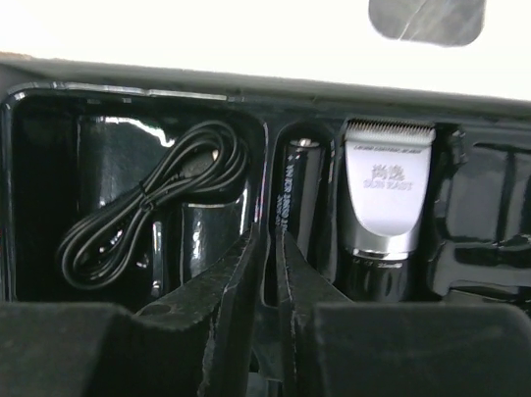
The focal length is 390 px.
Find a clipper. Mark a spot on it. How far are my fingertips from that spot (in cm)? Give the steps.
Where the fingertips would meet: pixel (266, 239), depth ≈ 14.9 cm
Clipper: pixel (387, 153), depth ≈ 17.1 cm
Ahead = object depth - fingertip depth = 17.1 - 14.9 = 2.2 cm
Right of the fingertips ≈ 5.3 cm
Down from the fingertips ≈ -3.5 cm
Straight-line distance = √(ahead² + right² + down²) = √(2.2² + 5.3² + (-3.5)²) = 6.7 cm
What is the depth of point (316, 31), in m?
0.142
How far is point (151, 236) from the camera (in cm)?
18.5
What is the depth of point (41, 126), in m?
0.160
